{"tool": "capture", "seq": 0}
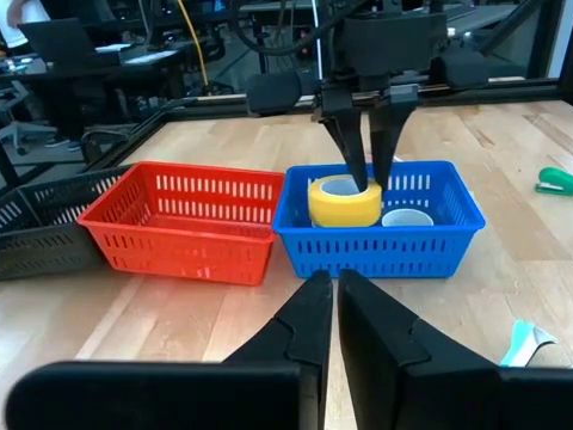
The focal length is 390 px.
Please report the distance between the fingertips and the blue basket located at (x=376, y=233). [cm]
~17.9 centimetres
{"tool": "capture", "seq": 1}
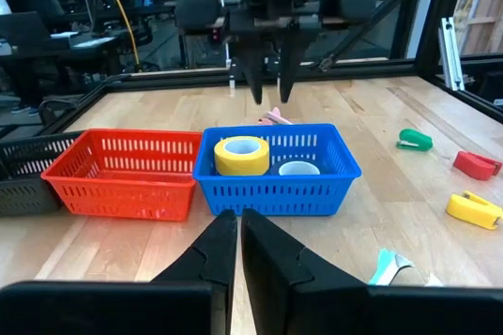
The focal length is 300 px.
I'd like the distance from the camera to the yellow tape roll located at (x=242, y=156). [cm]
~32.6 centimetres
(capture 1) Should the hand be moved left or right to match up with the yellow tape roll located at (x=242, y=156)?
Right
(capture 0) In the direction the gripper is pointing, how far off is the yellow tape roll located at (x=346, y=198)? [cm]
~21.5 centimetres
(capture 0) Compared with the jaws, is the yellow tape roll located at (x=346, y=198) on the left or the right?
Right
